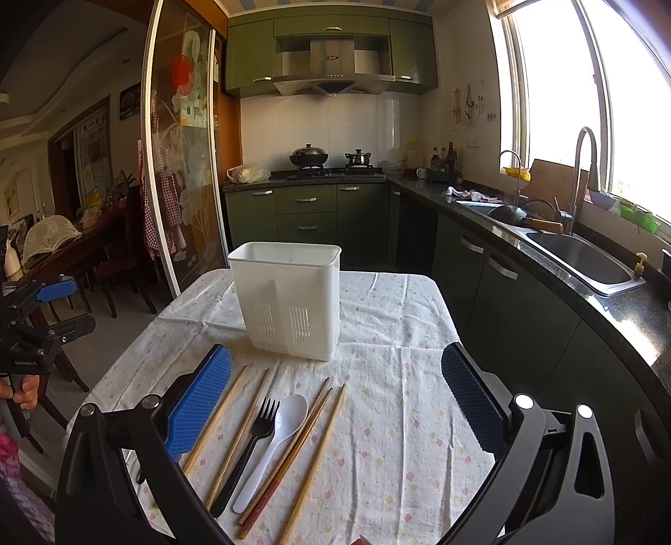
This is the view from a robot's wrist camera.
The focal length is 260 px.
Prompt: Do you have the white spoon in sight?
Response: yes

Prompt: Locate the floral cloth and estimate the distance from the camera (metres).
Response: (399, 419), 0.270 meters

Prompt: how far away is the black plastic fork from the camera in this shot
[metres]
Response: about 0.248 meters

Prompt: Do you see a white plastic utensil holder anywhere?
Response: yes

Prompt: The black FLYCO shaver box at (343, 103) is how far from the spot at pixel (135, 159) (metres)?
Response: black FLYCO shaver box not found

